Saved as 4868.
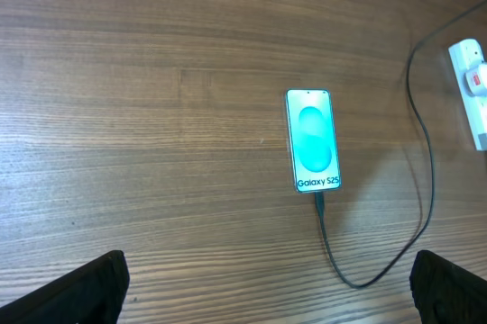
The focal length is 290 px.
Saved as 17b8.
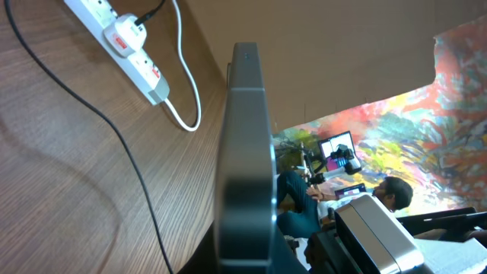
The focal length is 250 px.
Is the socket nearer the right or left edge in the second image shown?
Left.
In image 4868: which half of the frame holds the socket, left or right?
Right.
